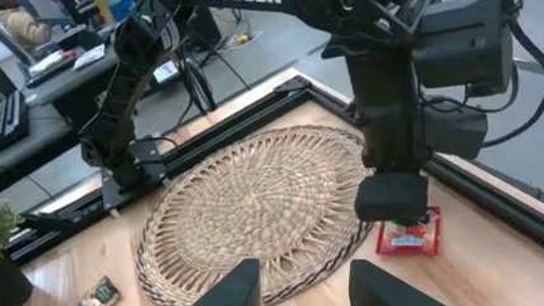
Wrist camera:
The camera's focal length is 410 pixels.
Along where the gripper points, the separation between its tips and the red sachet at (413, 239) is 0.30 m.
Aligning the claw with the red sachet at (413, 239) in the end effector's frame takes 0.15 m to the right and 0.13 m down.
